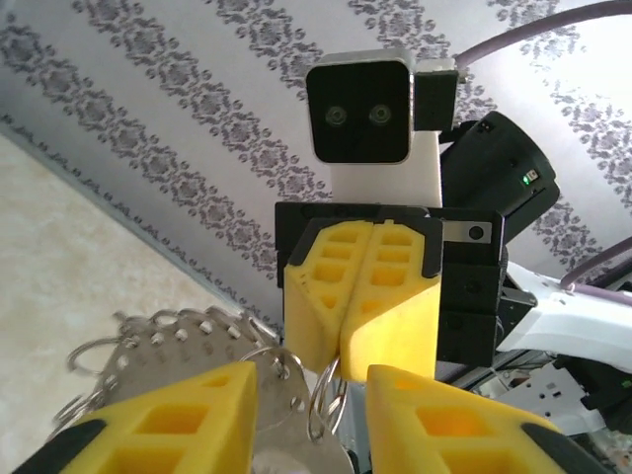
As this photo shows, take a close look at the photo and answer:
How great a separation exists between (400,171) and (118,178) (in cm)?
58.8

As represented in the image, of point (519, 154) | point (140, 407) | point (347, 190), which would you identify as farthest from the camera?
point (519, 154)

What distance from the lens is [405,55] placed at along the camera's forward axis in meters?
0.15

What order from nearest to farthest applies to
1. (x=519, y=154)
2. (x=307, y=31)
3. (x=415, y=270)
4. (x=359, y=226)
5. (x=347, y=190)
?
(x=415, y=270) < (x=359, y=226) < (x=347, y=190) < (x=519, y=154) < (x=307, y=31)

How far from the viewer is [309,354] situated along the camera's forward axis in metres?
0.11

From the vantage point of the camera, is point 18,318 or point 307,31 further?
point 307,31

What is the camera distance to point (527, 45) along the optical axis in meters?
0.54

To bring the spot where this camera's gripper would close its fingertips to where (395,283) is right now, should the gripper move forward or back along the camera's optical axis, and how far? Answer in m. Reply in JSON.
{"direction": "forward", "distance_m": 0.029}

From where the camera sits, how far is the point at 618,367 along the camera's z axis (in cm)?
35.0

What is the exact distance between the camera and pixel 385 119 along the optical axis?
157mm

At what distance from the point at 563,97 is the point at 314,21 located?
1.260ft

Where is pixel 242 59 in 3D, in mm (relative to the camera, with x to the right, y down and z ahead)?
(-96, -259, 555)

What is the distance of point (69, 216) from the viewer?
20.03 inches

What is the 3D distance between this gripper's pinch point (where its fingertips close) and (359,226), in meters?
0.07

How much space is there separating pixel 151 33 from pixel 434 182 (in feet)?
1.75

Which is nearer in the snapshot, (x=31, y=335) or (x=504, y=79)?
(x=31, y=335)

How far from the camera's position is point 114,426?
0.207 feet

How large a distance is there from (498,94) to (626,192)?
0.961 feet

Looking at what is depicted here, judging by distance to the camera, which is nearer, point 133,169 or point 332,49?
point 332,49

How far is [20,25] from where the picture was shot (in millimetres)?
536

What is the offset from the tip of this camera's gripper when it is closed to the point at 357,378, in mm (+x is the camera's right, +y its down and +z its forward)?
(12, 2, 9)

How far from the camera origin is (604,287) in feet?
2.31

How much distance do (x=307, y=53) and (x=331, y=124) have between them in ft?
1.46

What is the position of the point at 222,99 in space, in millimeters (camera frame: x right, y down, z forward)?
(-130, -211, 580)

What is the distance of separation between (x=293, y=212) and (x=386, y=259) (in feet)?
0.20

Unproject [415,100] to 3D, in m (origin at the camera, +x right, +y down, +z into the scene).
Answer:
(0.042, -0.056, 0.154)

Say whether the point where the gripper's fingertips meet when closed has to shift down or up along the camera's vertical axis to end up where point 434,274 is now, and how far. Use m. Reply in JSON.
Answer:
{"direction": "up", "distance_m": 0.024}
